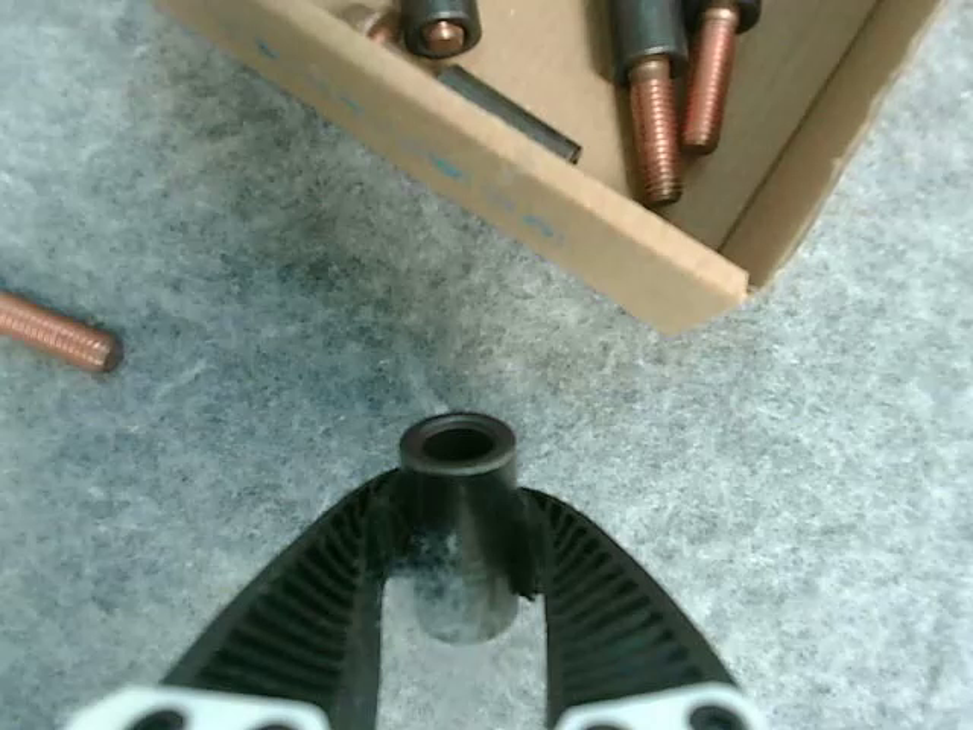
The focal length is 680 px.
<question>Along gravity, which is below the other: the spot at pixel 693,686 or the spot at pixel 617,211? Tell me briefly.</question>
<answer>The spot at pixel 617,211 is lower.</answer>
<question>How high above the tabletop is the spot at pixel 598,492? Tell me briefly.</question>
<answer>It's 0.0 centimeters up.</answer>
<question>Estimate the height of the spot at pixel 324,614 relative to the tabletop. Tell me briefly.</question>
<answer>Its height is 7.0 centimeters.</answer>
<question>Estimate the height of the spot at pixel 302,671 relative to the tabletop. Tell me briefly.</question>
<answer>Its height is 7.9 centimeters.</answer>
